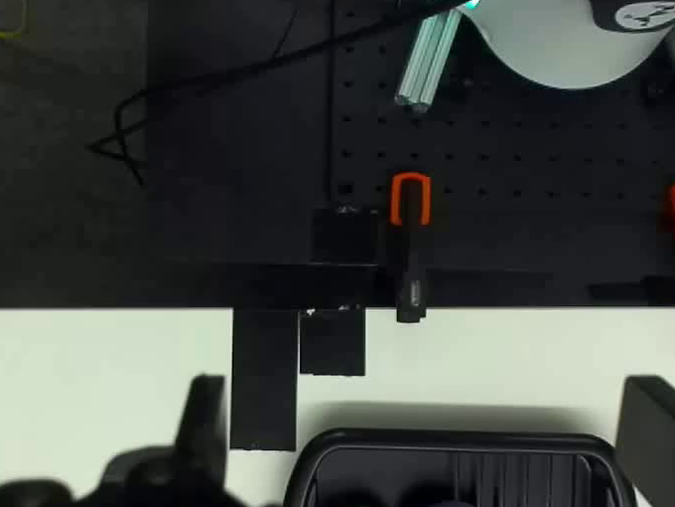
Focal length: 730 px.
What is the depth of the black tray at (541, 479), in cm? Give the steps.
Physical size ≈ 25.1 cm
Edge pixels: (291, 477), (635, 505)
Apparent size = √((635 − 291)² + (505 − 477)²) = 345 px
Distance = focal length × physical size ÷ apparent size = 730 × 25.1 ÷ 345 = 53.1 cm
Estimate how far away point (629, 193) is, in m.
0.551
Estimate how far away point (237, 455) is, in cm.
55.6
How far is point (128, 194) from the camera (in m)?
1.382
